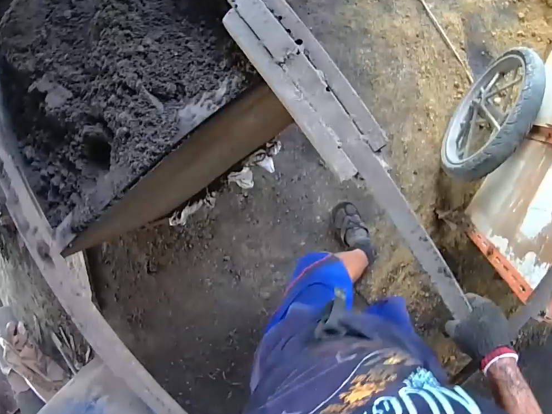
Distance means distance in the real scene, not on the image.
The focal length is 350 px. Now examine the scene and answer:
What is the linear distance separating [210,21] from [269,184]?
873 millimetres

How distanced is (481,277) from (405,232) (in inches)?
41.76

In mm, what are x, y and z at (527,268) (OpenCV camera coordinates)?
(550, 140, 602)

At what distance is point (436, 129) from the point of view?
1.215 metres

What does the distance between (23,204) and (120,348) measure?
32.2cm

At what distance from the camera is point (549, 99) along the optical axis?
0.727 metres

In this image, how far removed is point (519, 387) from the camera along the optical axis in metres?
0.350

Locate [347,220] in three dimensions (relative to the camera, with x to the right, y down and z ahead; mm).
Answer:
(262, 48, 1246)

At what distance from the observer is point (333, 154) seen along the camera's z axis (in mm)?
448

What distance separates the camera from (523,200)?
0.717 meters

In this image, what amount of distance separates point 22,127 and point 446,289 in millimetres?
882

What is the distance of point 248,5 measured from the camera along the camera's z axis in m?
0.432

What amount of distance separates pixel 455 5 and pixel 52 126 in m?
1.532

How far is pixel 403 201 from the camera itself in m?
0.461

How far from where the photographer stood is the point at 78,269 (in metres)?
1.468

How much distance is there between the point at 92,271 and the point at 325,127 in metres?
1.476

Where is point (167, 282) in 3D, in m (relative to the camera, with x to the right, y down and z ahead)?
(-0.478, 0.322, 1.422)

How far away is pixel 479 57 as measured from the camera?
1.177 meters
